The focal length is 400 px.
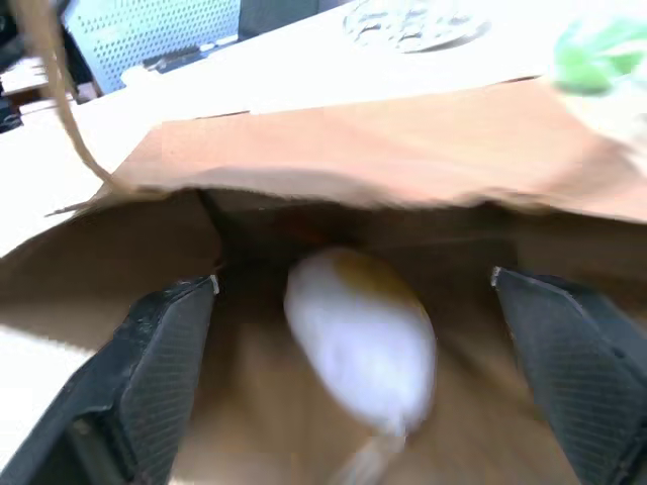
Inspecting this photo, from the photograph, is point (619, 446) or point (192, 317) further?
point (192, 317)

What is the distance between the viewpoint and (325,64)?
0.492 meters

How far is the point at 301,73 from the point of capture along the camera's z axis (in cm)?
48.5

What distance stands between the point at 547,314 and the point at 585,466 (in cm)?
2.7

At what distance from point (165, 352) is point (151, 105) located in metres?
0.482

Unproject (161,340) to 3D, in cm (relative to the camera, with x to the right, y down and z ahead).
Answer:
(-2.7, 1.7, 6.8)

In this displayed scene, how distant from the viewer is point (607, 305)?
7.0 centimetres

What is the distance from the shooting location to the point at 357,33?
54.0 centimetres

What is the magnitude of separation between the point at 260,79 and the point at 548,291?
0.480 m

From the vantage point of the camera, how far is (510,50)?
431mm

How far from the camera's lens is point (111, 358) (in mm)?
62

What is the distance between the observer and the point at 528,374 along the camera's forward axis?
0.288ft

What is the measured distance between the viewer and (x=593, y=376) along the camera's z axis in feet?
0.214

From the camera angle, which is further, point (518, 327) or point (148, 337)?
point (518, 327)

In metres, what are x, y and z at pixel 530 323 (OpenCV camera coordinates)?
(0.046, 0.018, 0.086)

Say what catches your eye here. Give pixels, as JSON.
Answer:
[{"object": "egg-shaped plush toy", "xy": [364, 338]}]

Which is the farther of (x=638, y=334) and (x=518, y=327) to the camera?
(x=518, y=327)

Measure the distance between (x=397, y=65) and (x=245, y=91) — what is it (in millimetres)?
182
